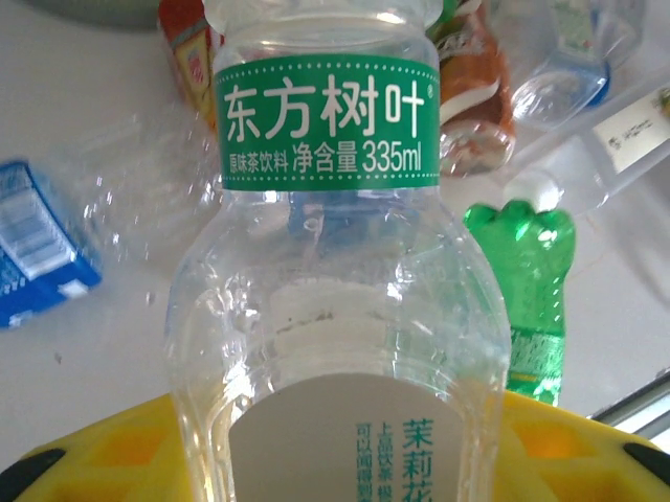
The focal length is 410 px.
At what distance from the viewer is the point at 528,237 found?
0.697ft

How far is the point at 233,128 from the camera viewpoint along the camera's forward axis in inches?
3.20

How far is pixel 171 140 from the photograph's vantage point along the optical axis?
0.800 ft

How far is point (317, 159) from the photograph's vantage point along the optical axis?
2.97 inches

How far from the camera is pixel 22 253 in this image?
0.512 feet

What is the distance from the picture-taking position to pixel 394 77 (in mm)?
77

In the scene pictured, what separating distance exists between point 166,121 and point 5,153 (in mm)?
84

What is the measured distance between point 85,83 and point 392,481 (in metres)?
0.273

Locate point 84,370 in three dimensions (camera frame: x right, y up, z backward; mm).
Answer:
(-124, -59, -201)

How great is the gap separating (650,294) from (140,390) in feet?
1.159

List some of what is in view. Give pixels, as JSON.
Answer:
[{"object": "clear bottle", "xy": [335, 303]}]

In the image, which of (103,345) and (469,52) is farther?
(469,52)

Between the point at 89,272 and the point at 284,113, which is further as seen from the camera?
the point at 89,272

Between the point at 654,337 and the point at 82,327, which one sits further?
the point at 654,337

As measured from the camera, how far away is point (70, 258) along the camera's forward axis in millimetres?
165

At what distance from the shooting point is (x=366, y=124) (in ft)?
0.248

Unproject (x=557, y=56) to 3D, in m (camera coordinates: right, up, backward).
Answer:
(0.139, 0.122, -0.256)

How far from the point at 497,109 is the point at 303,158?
7.67 inches
